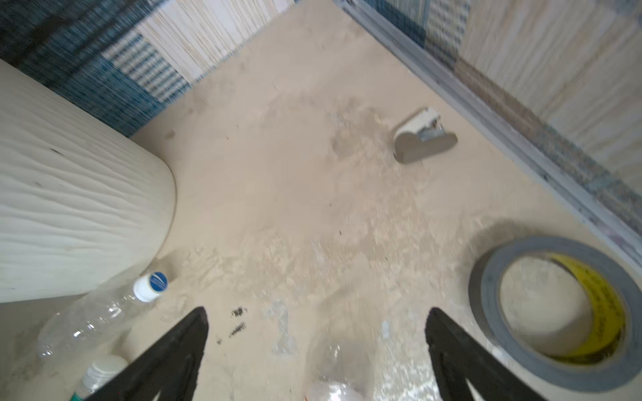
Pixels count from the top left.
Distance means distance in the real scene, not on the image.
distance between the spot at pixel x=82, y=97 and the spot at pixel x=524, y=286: 66.8 cm
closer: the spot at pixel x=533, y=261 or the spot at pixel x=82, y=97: the spot at pixel x=533, y=261
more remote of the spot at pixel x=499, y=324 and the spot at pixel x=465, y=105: the spot at pixel x=465, y=105
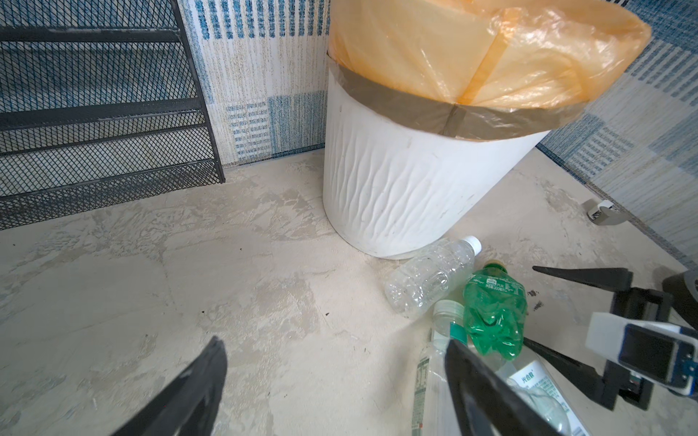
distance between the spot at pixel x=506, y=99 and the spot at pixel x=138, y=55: 40.3 cm
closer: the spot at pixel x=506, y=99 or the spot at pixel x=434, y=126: the spot at pixel x=506, y=99
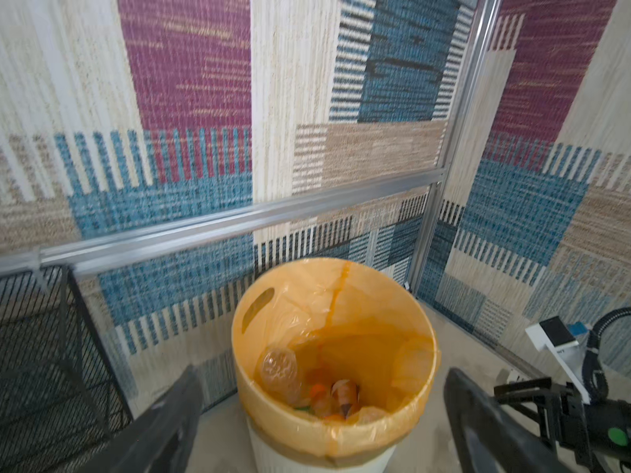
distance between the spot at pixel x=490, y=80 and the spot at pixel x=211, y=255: 70.5 cm
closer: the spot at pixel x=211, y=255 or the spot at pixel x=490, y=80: the spot at pixel x=211, y=255
